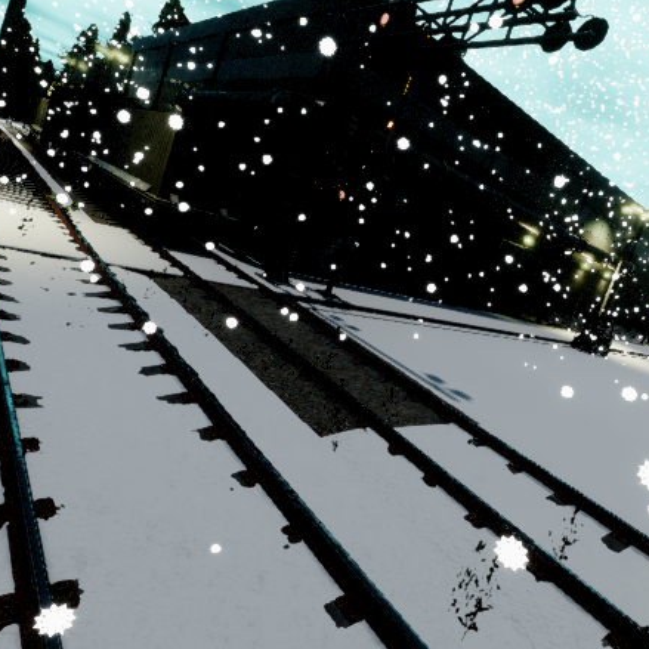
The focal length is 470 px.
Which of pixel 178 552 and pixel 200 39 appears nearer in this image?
pixel 178 552

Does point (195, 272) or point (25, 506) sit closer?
point (25, 506)

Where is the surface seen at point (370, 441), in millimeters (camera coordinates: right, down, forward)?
(680, 1621, 6926)

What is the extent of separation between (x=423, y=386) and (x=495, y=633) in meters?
6.55

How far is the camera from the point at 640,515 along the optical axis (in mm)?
7648

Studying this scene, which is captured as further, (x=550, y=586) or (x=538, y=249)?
(x=538, y=249)

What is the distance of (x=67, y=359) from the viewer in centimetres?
640

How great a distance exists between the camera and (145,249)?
14.2m

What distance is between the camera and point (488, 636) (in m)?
4.09

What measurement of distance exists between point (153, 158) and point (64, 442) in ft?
43.5

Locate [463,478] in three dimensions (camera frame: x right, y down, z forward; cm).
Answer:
(195, 210, 671)

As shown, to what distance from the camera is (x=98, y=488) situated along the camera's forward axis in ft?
14.3

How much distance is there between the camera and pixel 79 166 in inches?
981

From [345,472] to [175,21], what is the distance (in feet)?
154

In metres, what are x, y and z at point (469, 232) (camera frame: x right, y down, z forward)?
(7.69, -4.89, 24.05)

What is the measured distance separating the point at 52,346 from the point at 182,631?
4514 millimetres

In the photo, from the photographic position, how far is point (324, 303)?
15386 millimetres

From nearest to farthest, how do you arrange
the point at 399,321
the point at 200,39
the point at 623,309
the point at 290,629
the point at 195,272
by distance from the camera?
the point at 290,629 < the point at 195,272 < the point at 399,321 < the point at 200,39 < the point at 623,309

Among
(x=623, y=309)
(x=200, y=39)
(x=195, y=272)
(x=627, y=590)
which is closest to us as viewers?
(x=627, y=590)

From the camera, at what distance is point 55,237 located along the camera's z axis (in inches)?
476

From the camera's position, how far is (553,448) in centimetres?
939

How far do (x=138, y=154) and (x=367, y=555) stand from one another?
319 inches

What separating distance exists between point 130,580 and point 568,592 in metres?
4.06
